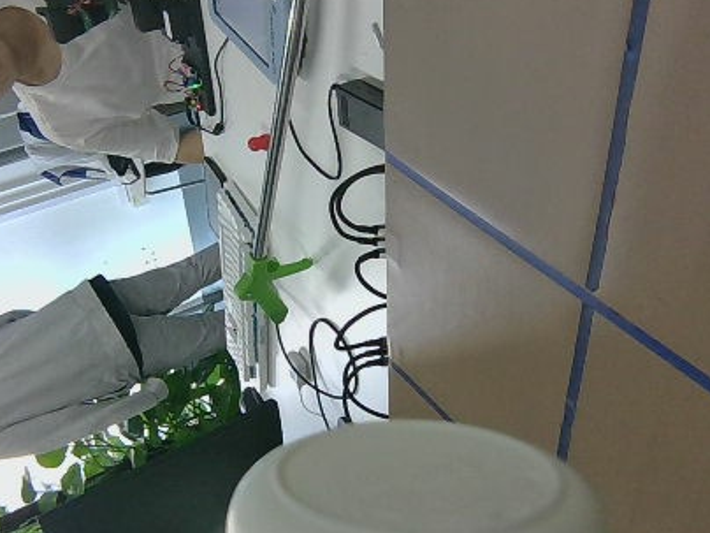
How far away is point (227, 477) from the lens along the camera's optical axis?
3.439ft

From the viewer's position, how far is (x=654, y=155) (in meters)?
0.455

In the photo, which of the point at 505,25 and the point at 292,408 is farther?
the point at 292,408

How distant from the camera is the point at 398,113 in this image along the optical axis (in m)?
0.666

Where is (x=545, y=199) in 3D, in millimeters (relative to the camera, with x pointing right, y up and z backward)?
(125, 44, -546)

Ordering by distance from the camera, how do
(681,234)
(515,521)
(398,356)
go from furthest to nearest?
(398,356)
(681,234)
(515,521)

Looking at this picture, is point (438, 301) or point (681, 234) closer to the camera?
point (681, 234)

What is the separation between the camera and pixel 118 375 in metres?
1.956

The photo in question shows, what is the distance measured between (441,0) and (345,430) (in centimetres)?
48.4

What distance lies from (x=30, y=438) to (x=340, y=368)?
1043 millimetres

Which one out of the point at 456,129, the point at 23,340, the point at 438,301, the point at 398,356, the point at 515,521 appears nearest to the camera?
the point at 515,521

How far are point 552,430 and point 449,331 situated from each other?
0.128 m

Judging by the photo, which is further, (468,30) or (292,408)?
(292,408)

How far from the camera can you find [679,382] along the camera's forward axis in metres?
0.499

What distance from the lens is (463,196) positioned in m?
0.627

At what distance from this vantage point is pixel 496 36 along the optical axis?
530 mm

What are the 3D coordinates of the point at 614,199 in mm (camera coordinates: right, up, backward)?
(153, 40, -492)

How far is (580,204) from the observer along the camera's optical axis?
0.519 m

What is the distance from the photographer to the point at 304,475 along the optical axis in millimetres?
120

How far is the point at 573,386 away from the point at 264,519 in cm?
50.9

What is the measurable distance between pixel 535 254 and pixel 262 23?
50.6cm

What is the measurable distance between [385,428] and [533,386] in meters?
0.524

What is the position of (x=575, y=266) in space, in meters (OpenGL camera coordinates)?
(0.144, 0.000, -0.543)
